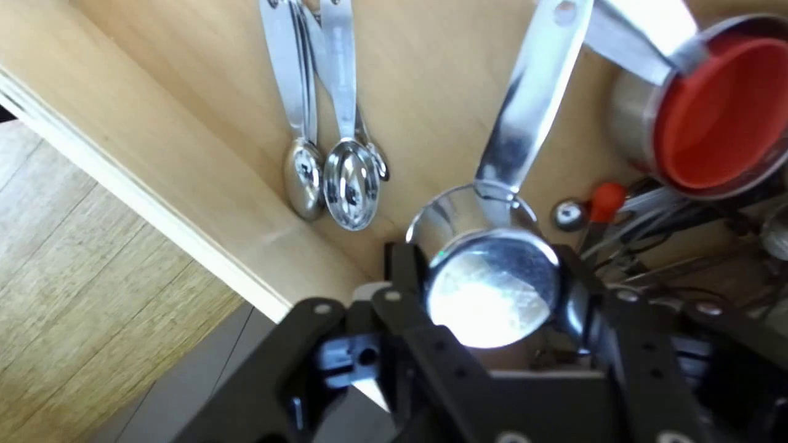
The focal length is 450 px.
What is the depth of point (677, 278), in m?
0.288
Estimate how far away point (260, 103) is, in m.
0.248
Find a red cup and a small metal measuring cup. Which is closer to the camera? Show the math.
Red cup: at (723, 109), depth: about 24.0 cm
Small metal measuring cup: at (490, 291), depth: about 15.2 cm
Compare the depths: 15.2 < 24.0
Closer: small metal measuring cup
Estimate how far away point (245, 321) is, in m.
0.980
